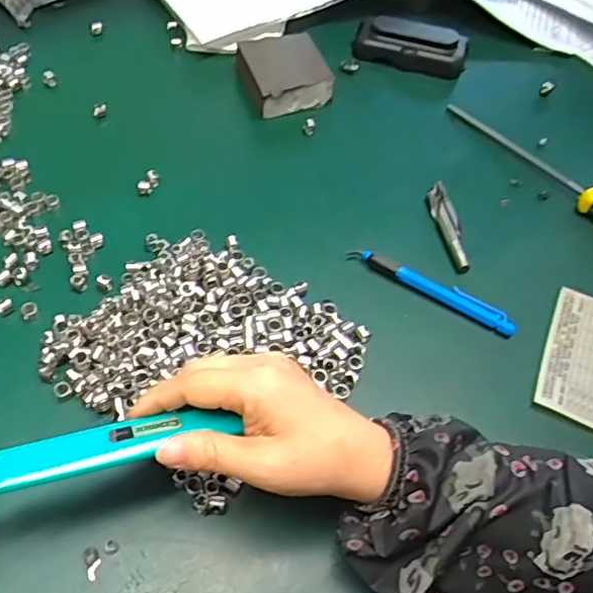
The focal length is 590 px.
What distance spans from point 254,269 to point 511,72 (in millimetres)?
393

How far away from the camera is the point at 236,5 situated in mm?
616

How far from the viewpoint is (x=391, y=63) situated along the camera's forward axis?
1.973 ft

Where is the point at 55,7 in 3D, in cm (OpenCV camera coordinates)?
(-25.2, -29.8, 61.5)

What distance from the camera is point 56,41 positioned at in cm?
58.3

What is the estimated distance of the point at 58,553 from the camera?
0.305 meters

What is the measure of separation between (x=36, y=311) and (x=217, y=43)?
0.330 metres

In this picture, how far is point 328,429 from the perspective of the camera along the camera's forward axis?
0.279m

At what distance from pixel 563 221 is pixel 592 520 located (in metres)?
0.292

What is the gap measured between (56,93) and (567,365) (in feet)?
1.572

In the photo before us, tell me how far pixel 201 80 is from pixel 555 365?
0.405 m

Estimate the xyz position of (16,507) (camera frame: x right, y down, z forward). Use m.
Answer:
(-0.158, 0.119, 0.314)

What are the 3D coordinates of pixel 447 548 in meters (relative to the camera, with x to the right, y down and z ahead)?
(0.072, 0.122, 0.285)

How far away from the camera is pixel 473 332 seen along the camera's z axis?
43.7 centimetres

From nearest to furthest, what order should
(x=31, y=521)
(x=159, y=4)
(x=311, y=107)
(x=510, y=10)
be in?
(x=31, y=521) → (x=311, y=107) → (x=159, y=4) → (x=510, y=10)

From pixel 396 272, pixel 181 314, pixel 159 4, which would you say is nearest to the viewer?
pixel 181 314

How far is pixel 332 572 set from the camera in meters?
0.322

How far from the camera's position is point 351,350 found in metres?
0.400

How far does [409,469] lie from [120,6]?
1.838ft

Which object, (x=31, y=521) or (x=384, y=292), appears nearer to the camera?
(x=31, y=521)

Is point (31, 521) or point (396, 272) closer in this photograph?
point (31, 521)

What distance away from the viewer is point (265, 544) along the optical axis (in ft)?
1.077
